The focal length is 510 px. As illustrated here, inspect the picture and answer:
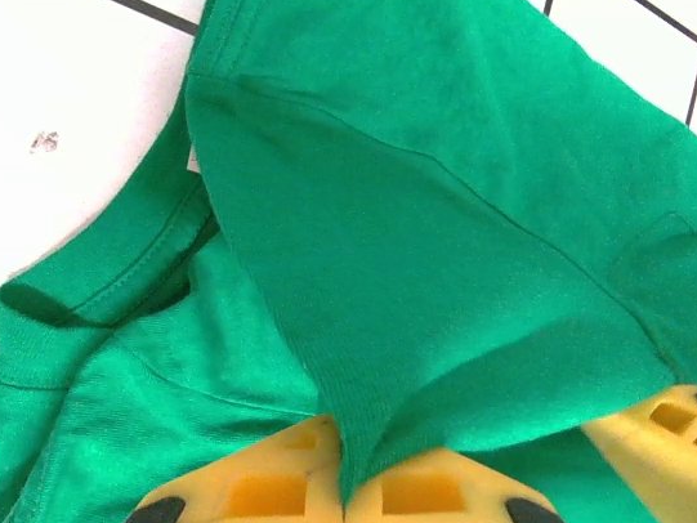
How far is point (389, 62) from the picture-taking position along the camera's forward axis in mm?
178

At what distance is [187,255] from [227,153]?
0.039 metres

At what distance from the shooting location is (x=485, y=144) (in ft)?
0.635

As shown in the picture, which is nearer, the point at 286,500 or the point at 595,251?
the point at 286,500

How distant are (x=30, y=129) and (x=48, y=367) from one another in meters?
0.069

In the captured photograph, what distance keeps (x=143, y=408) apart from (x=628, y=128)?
8.94 inches

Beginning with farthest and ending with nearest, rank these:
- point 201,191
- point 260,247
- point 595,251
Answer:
1. point 595,251
2. point 201,191
3. point 260,247

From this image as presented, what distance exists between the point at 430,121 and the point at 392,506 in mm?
144

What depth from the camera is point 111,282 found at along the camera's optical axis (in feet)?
0.498

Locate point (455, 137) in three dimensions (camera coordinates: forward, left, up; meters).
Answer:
(0.189, -0.039, 0.046)

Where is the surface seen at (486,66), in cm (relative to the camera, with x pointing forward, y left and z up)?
(19.5, -5.3, 7.5)

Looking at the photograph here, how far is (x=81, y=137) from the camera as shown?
15.0 cm

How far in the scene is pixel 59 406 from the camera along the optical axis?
0.143 meters

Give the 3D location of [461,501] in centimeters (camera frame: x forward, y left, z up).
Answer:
(6.6, -1.5, -3.1)

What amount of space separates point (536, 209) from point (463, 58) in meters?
0.067

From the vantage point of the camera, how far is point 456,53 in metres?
0.185

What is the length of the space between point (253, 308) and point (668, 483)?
13.2 centimetres

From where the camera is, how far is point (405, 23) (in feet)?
0.584

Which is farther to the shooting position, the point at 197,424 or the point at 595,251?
the point at 595,251

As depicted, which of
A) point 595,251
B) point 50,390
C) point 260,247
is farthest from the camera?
point 595,251

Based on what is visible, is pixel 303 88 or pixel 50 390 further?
pixel 303 88

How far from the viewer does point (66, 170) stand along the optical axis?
149mm

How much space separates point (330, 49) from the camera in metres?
0.170
